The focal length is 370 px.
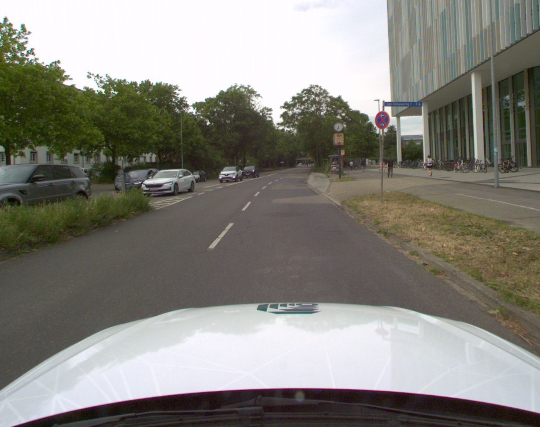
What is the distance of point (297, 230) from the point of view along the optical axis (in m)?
9.05

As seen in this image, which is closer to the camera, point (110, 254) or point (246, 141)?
point (110, 254)

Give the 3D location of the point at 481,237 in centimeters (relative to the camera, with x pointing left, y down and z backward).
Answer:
(-379, 40, -670)

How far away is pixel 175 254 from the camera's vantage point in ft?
22.9

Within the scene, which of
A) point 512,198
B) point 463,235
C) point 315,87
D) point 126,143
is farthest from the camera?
point 315,87

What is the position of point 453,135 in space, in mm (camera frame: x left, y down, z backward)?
(-22681, -9523, -44666)

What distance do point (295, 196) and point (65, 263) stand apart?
44.7 feet

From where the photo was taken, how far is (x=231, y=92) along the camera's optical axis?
62.5 meters

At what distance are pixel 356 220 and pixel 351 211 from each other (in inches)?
52.4

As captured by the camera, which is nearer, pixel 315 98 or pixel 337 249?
pixel 337 249

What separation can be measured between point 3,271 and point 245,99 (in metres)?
61.5

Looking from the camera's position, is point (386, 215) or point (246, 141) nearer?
point (386, 215)

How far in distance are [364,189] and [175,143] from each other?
32514 mm

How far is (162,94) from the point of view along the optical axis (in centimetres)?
5213

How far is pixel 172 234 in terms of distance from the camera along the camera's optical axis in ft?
29.8

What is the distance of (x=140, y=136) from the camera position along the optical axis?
38.9 metres

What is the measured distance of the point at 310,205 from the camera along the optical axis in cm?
1480

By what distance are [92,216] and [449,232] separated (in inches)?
328

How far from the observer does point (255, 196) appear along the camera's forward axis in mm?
19878

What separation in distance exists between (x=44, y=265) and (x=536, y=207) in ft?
37.6

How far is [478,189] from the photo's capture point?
15.8 m

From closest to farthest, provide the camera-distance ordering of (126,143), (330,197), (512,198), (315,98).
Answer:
(512,198) → (330,197) → (126,143) → (315,98)

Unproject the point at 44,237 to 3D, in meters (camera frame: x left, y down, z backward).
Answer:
(4.53, 0.44, -7.86)
